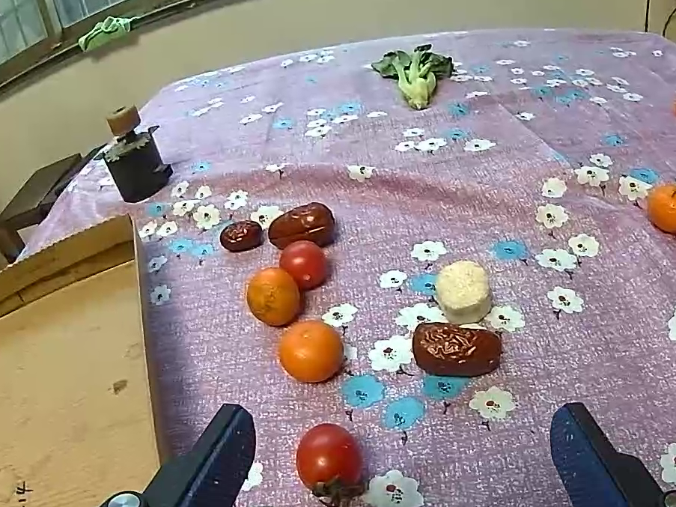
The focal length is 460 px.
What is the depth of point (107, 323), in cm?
27.9
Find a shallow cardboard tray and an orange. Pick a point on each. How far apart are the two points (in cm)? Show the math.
Shallow cardboard tray: at (35, 401), depth ≈ 22.6 cm
Orange: at (310, 347), depth ≈ 22.4 cm
Difference across the image ≈ 20.1 cm
Depth difference = 22.6 − 22.4 = 0.2 cm
Distance = √(difference across the image² + depth difference²) = √(20.1² + 0.2²) = 20.1 cm
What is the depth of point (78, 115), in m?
1.260
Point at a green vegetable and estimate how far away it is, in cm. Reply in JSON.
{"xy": [418, 70], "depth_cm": 49.5}
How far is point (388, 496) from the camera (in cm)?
18.5
